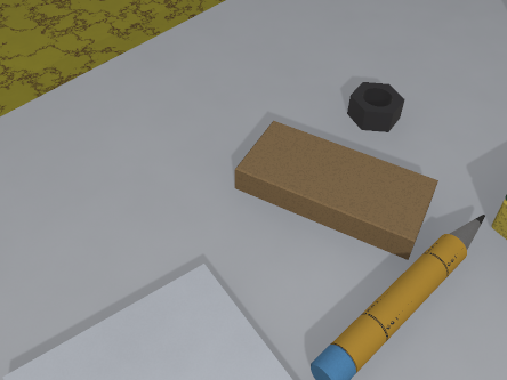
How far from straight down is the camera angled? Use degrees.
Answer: 42
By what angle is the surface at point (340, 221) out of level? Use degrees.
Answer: 90
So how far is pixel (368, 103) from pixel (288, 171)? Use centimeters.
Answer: 10
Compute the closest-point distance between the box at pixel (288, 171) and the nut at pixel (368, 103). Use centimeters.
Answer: 4
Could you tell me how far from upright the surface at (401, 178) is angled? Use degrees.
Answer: 90
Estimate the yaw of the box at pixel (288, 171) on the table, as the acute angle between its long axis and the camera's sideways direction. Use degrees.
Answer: 28
